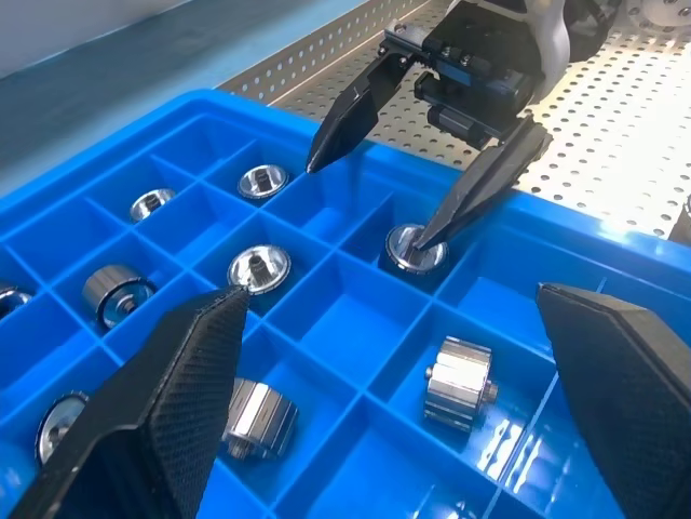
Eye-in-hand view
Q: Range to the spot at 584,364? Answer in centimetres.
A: Approximately 8.3cm.
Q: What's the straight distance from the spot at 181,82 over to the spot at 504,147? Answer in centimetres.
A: 40.9cm or so.
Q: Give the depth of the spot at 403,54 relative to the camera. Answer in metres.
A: Roughly 0.207m.
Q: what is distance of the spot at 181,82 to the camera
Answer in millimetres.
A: I'd estimate 470mm.
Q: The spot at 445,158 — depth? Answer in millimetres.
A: Roughly 325mm.
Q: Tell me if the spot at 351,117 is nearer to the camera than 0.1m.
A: No.
